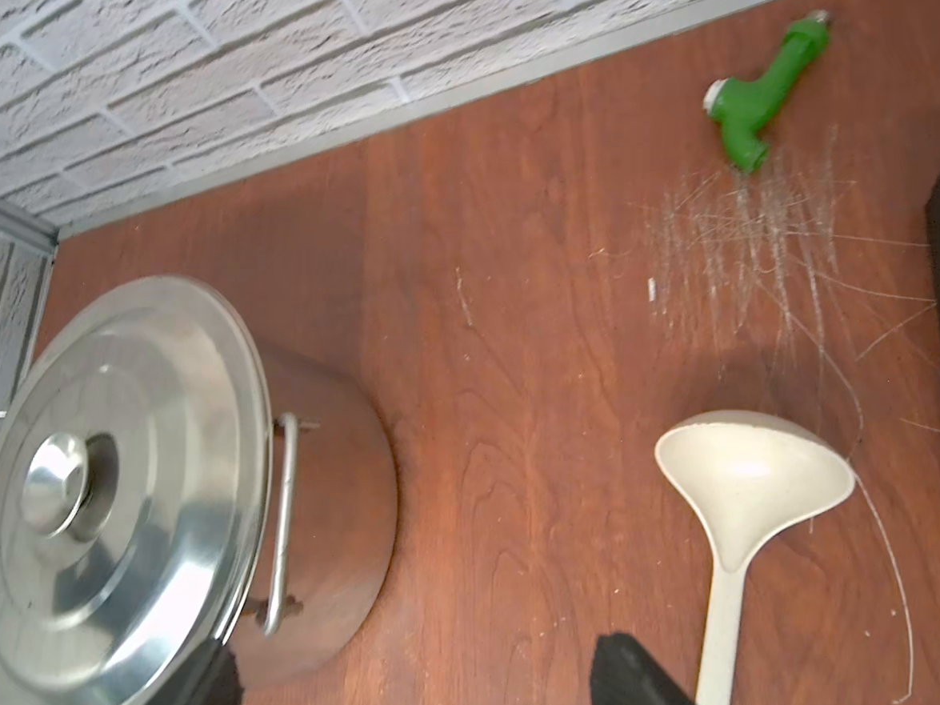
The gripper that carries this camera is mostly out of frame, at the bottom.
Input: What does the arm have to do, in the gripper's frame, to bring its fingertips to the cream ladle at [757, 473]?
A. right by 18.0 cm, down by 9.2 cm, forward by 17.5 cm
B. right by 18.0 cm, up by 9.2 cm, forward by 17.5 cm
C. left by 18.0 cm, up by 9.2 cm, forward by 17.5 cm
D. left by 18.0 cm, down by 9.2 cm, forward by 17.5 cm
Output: A
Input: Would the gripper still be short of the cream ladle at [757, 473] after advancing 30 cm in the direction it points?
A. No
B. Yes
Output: A
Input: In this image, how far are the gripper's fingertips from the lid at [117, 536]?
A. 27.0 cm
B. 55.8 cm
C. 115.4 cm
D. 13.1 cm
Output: A
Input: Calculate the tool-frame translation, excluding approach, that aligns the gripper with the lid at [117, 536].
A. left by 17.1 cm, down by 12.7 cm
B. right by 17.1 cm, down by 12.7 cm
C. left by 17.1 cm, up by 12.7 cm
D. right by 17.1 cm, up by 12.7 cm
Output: A
